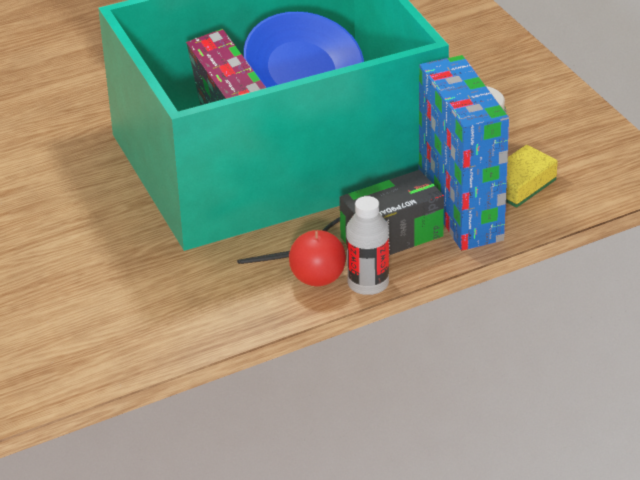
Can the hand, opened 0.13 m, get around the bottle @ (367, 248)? Yes
